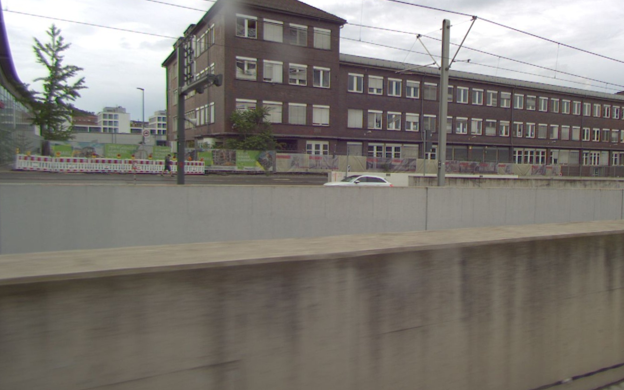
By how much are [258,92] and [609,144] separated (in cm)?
6150

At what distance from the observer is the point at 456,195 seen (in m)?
14.3

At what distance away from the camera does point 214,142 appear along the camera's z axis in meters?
50.0

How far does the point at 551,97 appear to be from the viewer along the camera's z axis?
6505 centimetres

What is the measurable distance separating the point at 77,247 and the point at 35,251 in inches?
27.7

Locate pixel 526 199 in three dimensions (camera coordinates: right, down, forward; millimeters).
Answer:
(7638, 178, 15589)

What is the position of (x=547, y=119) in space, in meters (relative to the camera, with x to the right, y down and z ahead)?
(35.39, -10.82, 64.84)

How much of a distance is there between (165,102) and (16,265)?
7094 cm

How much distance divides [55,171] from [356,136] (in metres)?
28.5

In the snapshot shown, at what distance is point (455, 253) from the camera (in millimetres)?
14401

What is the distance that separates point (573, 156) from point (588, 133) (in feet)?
16.5

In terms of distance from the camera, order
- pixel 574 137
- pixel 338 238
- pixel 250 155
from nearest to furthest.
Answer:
pixel 338 238 → pixel 250 155 → pixel 574 137

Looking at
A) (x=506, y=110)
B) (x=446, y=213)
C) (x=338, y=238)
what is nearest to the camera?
(x=338, y=238)

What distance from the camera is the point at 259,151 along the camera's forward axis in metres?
42.4

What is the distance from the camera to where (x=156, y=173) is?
3527cm

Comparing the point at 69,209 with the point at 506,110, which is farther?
the point at 506,110

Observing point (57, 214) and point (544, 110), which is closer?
point (57, 214)

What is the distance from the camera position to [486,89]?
64472mm

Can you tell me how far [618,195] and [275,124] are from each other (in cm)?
3321

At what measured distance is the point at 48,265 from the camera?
32.6 feet

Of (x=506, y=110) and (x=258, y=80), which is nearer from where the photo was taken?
(x=258, y=80)

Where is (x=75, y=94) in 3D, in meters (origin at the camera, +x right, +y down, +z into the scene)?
(-21.47, -8.87, 44.42)

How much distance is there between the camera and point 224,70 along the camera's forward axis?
43559 mm
